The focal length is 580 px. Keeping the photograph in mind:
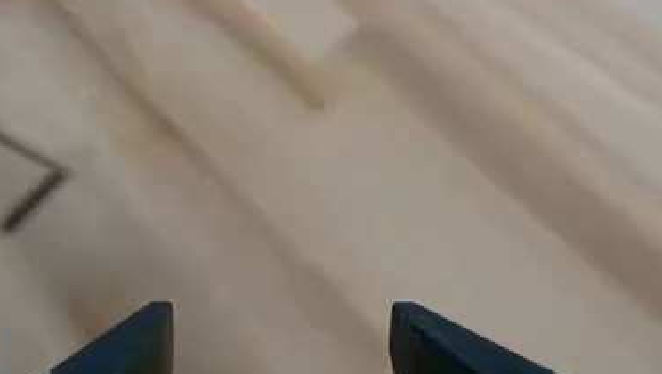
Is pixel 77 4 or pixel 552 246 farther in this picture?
pixel 77 4

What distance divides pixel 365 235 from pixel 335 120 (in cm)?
7.7

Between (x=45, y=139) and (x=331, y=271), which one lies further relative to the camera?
(x=45, y=139)

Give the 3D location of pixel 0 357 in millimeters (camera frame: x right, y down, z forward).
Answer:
(-229, 118, 364)

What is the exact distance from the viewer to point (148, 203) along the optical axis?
379 millimetres

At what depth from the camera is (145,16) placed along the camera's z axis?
0.42 m

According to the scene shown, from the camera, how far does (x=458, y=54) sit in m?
0.38

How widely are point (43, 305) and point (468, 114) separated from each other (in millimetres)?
304

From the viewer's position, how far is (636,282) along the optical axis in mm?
327

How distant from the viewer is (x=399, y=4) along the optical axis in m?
0.39

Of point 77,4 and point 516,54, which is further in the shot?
point 77,4

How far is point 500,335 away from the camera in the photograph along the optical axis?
328 millimetres

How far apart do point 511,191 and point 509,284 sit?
0.05 m

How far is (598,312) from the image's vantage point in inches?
12.81

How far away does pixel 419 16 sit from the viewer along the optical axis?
386 millimetres

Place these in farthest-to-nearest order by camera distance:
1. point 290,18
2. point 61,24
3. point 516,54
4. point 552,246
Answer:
point 61,24 → point 290,18 → point 516,54 → point 552,246

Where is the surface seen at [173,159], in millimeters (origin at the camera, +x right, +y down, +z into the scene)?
(-108, -19, 385)

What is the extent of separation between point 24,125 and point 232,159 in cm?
17.3

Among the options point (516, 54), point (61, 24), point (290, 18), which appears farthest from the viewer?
point (61, 24)

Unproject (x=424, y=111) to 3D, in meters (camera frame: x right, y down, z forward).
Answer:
(0.054, -0.045, 0.369)

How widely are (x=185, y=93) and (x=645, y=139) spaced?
277mm

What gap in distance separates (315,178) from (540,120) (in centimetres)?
13.2

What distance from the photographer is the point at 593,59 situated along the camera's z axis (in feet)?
1.19
